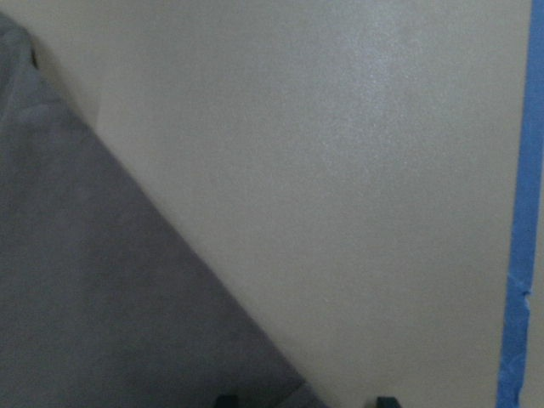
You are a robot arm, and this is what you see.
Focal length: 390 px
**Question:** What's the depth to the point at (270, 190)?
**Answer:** 16.3 centimeters

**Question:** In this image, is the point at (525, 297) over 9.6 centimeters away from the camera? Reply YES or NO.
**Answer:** YES

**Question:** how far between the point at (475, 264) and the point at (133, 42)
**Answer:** 17.1 centimeters

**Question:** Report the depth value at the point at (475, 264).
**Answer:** 15.9 centimeters

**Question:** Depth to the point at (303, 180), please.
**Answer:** 16.3 centimeters

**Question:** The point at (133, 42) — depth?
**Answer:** 17.0 centimeters

